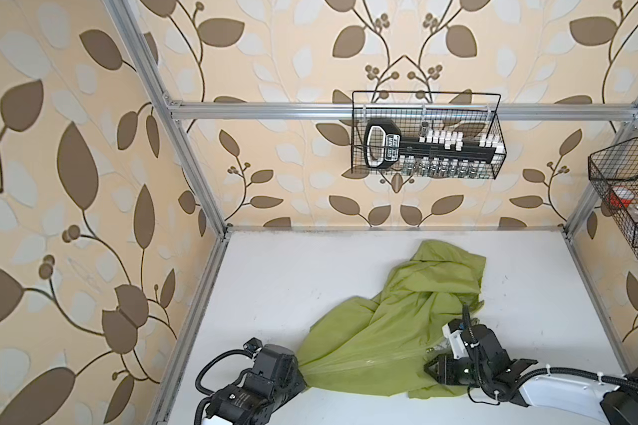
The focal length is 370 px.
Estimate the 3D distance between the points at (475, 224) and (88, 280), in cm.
106.7
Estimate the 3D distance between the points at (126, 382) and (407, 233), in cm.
86.5
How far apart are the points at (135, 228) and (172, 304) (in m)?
0.245
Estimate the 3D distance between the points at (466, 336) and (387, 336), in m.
0.220
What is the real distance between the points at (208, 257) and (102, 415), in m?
0.577
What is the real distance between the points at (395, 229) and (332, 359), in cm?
57.0
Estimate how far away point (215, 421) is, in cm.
54.1
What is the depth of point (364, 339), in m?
0.878
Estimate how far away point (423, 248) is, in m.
1.098
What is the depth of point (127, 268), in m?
0.812
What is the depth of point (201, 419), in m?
0.534
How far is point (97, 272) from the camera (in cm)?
72.9
